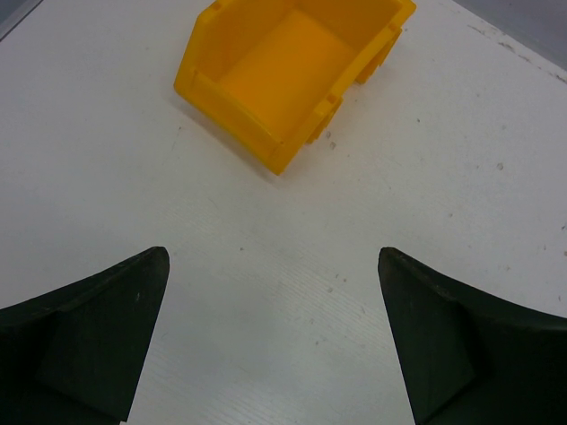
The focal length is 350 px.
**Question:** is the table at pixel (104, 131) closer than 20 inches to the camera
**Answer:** Yes

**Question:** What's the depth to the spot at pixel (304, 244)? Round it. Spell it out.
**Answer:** Twelve inches

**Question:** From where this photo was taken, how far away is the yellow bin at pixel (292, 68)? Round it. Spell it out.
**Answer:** Fourteen inches

